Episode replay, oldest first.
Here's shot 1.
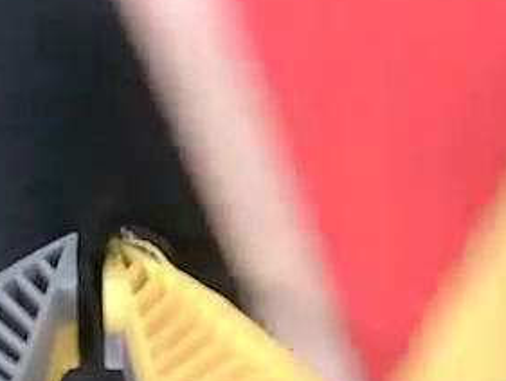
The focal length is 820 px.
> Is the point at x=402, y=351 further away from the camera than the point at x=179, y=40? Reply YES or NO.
YES.
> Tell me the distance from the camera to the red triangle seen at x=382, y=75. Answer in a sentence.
From the viewpoint of this photo, the red triangle seen at x=382, y=75 is 11.4 cm away.
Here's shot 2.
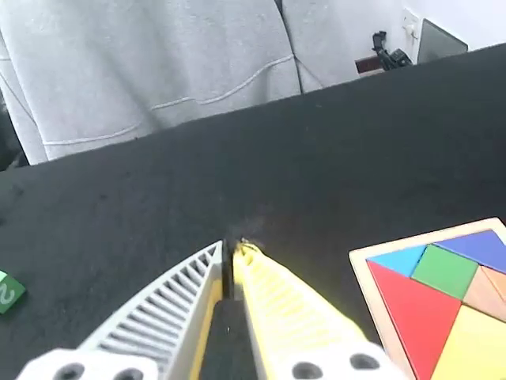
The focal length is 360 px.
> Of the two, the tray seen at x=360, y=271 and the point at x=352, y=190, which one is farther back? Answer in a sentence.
Of the tray seen at x=360, y=271 and the point at x=352, y=190, the one with the larger depth is the point at x=352, y=190.
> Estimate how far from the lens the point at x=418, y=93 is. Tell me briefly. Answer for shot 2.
The camera depth at the point at x=418, y=93 is 42.2 cm.
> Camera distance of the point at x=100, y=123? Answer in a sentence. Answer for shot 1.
The point at x=100, y=123 has a depth from the camera of 11.2 cm.
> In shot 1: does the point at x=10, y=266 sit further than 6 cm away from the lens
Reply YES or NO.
YES.
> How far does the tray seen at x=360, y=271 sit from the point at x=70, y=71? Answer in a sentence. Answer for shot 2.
The distance from the point at x=70, y=71 to the tray seen at x=360, y=271 is 58.4 cm.
